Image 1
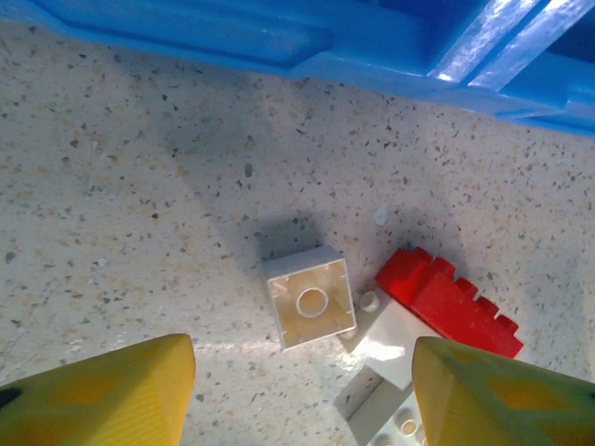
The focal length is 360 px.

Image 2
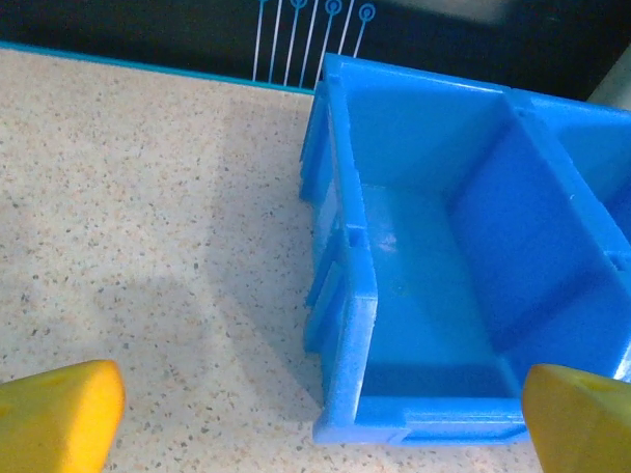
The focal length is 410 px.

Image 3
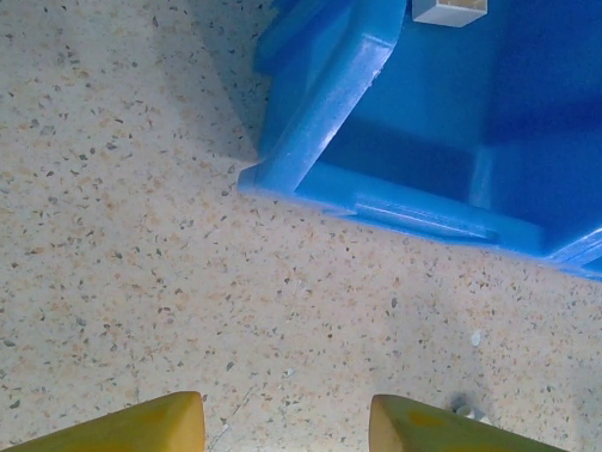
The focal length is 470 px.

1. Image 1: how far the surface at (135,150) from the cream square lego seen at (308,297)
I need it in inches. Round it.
3
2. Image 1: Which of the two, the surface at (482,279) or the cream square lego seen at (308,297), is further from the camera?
surface at (482,279)
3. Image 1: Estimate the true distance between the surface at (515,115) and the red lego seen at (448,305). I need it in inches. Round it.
3
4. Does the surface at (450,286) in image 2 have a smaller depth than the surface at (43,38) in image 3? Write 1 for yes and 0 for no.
0
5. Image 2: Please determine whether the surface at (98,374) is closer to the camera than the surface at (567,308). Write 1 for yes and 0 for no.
1
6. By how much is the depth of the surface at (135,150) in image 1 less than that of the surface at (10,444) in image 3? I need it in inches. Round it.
2
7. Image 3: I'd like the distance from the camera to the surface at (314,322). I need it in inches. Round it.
9
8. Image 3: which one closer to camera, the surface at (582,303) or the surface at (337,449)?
surface at (337,449)
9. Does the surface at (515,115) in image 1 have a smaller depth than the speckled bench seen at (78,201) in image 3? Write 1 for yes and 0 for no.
1
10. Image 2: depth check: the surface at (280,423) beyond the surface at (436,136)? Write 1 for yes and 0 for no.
0
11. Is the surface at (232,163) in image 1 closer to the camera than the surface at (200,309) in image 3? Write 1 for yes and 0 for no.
1
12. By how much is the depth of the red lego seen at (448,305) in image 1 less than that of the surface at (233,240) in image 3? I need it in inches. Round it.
3
